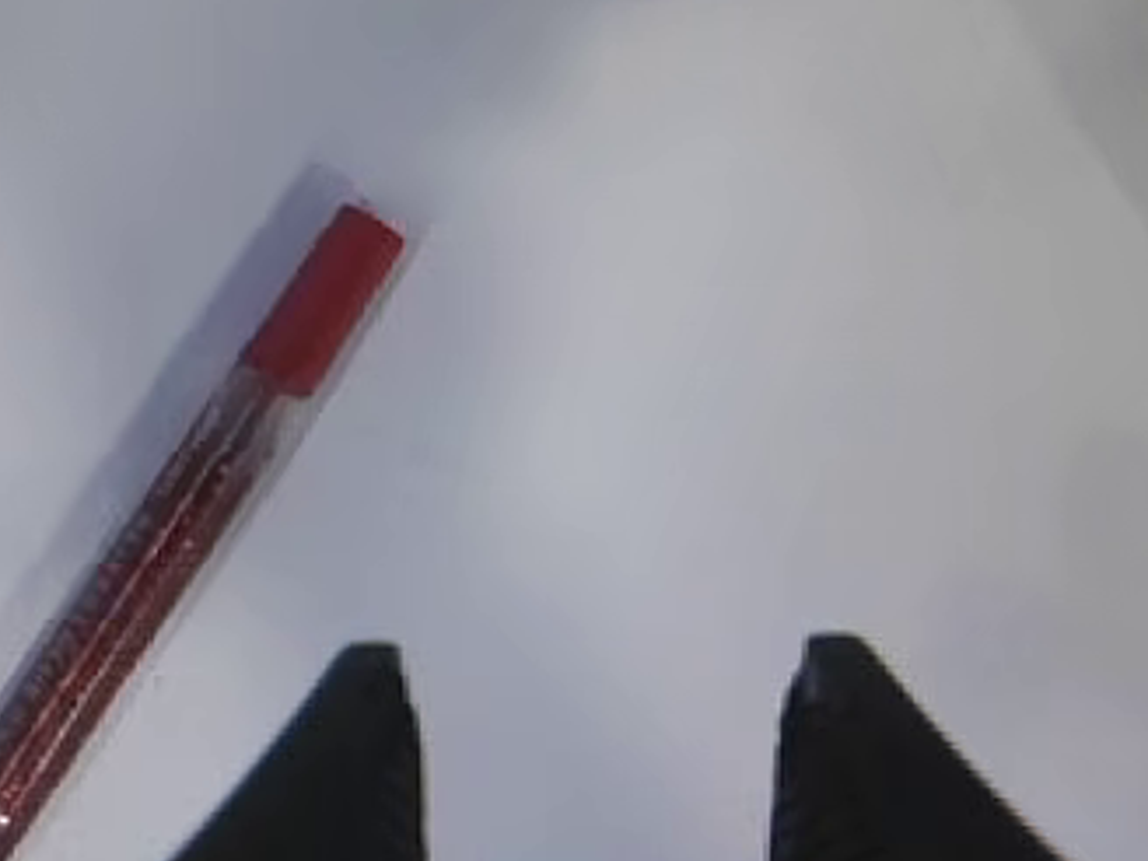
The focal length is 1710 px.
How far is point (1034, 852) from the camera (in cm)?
9.0
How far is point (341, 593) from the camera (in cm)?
30.2
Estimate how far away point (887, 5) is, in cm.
32.8
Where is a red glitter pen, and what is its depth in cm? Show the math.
Pixel: (131, 589)
Edge pixels: (113, 538), (186, 586)
Apparent size = sqrt((186 - 113)^2 + (586 - 538)^2) = 87 px
Actual size: about 1.4 cm
Distance = focal length * actual size / apparent size = 1710 * 1.4 / 87 = 27.5 cm
